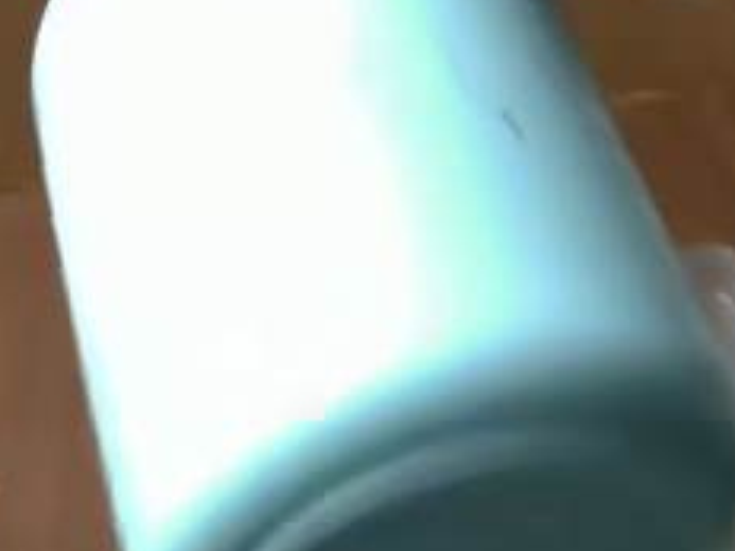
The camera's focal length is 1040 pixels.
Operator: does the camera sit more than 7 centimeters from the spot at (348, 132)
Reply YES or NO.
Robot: YES.
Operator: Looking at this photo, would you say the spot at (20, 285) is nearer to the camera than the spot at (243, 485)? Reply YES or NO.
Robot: NO.
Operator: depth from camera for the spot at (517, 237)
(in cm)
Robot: Approx. 10.3 centimeters.
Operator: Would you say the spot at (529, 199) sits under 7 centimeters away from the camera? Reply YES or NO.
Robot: NO.
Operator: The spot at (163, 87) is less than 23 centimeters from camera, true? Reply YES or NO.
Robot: YES.
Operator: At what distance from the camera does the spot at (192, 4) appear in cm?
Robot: Approx. 12.3 centimeters.
